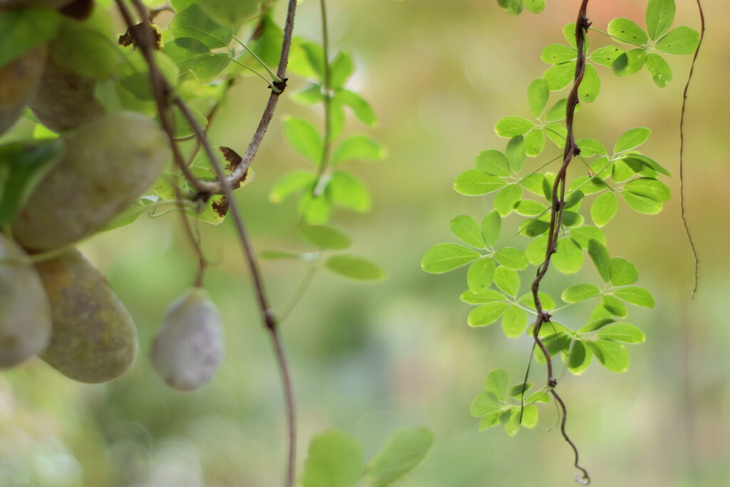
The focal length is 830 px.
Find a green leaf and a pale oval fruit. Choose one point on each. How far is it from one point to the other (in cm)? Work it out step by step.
Green leaf: at (448, 257), depth ≈ 55.9 cm
Pale oval fruit: at (93, 180), depth ≈ 35.2 cm
Difference across the image ≈ 17.4 cm
Depth difference = 55.9 - 35.2 = 20.7 cm
Distance = √(difference across the image² + depth difference²) = √(17.4² + 20.7²) = 27.0 cm
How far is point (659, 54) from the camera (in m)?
0.56
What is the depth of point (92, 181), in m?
0.35
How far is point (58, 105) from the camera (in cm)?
39.3
